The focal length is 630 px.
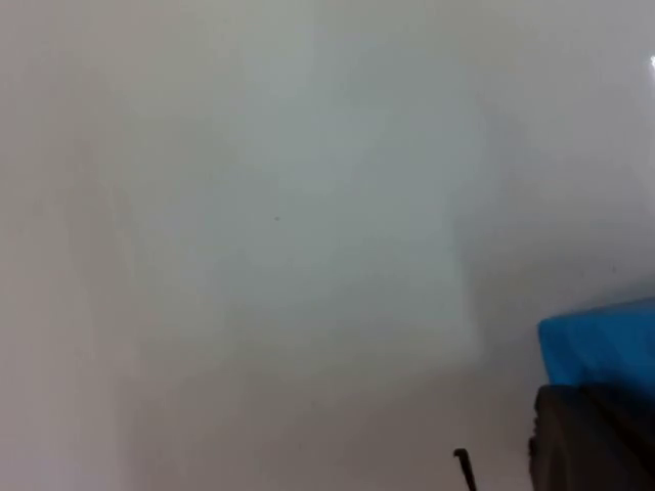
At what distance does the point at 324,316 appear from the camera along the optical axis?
0.13 m

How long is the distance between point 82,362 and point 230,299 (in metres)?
0.03

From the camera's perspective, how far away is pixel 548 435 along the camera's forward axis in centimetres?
11.1

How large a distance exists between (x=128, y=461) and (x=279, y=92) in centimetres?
8.1

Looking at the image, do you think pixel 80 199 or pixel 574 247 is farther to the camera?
pixel 574 247

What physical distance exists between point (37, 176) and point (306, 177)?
0.174 ft

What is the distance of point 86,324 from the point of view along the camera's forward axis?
11.9cm

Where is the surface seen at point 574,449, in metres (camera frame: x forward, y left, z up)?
(0.093, -0.036, -0.028)

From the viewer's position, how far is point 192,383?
12.3 centimetres

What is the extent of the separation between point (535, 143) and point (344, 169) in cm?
4.9

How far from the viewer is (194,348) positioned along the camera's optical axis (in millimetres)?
124

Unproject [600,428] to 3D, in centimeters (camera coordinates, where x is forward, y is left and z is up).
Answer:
(9.8, -4.2, -2.7)

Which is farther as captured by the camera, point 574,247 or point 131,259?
point 574,247

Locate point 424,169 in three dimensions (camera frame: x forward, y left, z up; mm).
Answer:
(145, -21, 20)

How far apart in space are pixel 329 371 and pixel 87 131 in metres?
0.07

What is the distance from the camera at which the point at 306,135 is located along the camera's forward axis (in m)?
0.14

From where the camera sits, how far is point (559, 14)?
0.527 feet

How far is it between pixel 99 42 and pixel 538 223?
10.4 cm

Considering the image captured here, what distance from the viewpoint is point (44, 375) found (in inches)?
4.56

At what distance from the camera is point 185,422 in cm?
12.2
